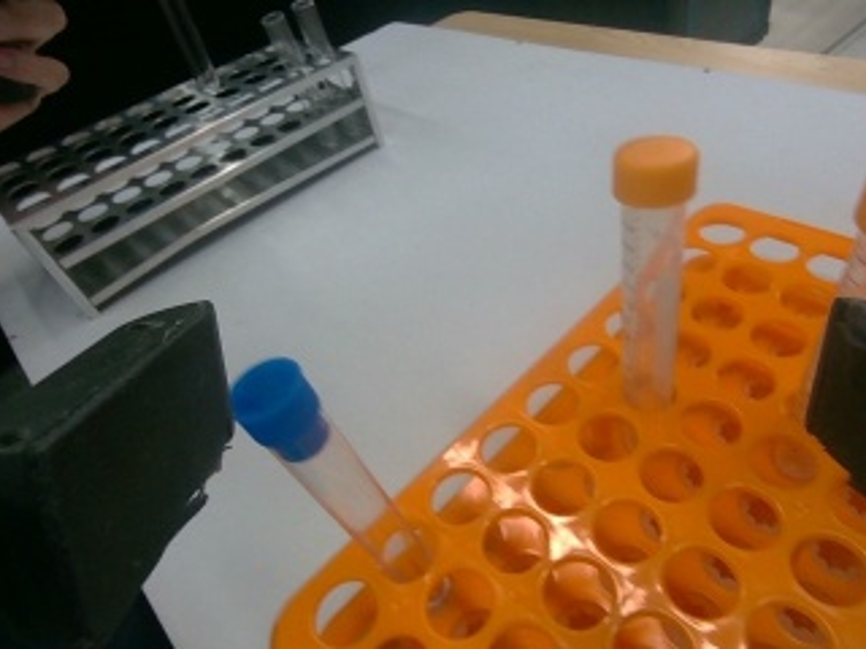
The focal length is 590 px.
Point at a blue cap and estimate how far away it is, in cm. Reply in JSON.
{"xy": [274, 398], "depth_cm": 11.4}
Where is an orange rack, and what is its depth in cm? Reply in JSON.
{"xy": [634, 528], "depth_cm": 16.5}
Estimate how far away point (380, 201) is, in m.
0.408
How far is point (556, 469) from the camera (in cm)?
18.2
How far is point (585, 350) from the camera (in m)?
0.232
